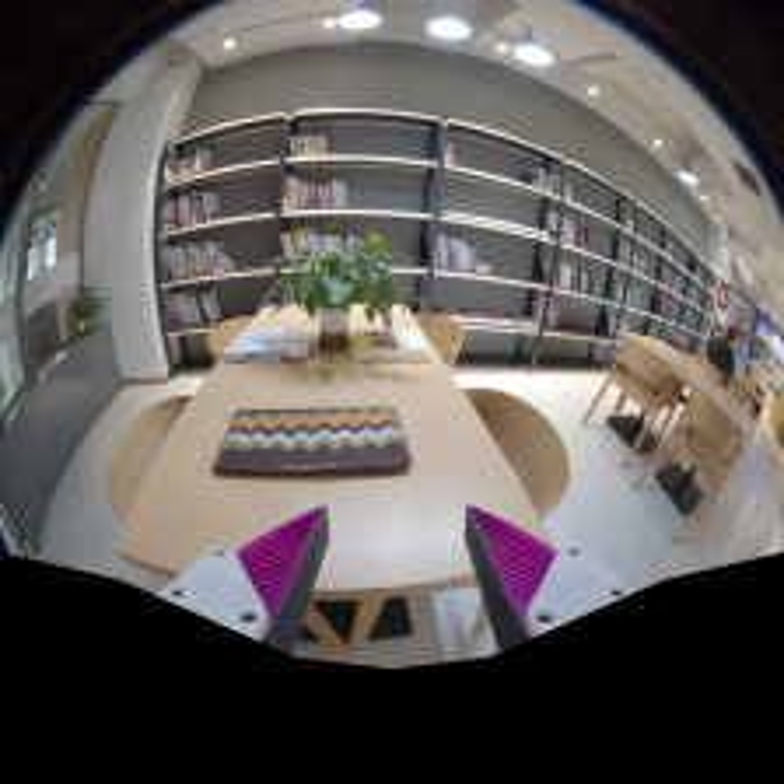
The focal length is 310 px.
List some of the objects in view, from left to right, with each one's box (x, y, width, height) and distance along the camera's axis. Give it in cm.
1. black metal bookshelf: [154, 108, 564, 263]; 239.9 cm
2. wooden chair: [206, 315, 46, 45]; 116.1 cm
3. book: [220, 329, 92, 35]; 85.6 cm
4. green potted plant: [262, 234, 165, 116]; 72.2 cm
5. book: [350, 329, 80, 31]; 88.1 cm
6. wooden chair: [416, 315, 50, 53]; 128.3 cm
7. wooden chair: [466, 388, 104, 130]; 73.4 cm

